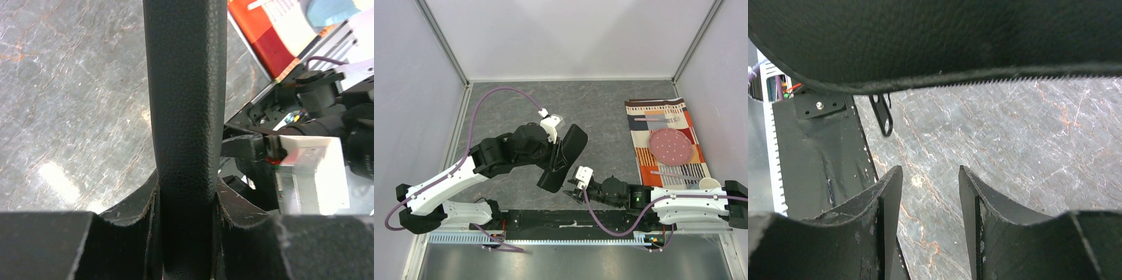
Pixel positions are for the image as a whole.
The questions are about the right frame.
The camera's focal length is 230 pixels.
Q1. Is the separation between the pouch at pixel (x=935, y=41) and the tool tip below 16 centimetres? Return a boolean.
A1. True

